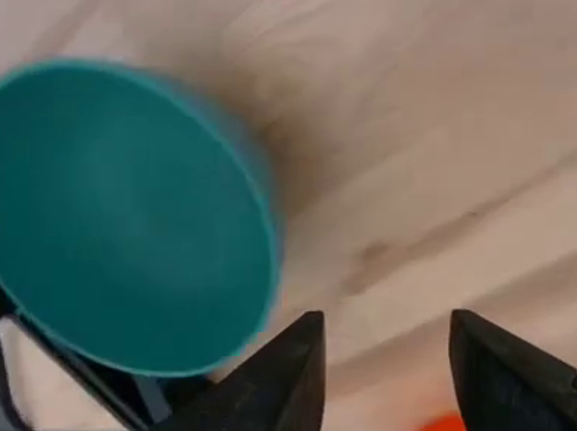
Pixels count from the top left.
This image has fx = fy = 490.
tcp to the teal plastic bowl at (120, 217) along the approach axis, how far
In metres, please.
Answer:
0.160 m
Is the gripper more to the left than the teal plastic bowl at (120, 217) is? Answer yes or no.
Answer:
no
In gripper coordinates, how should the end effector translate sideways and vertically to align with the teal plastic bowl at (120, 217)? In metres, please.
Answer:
0.135 m to the left, 0.021 m down
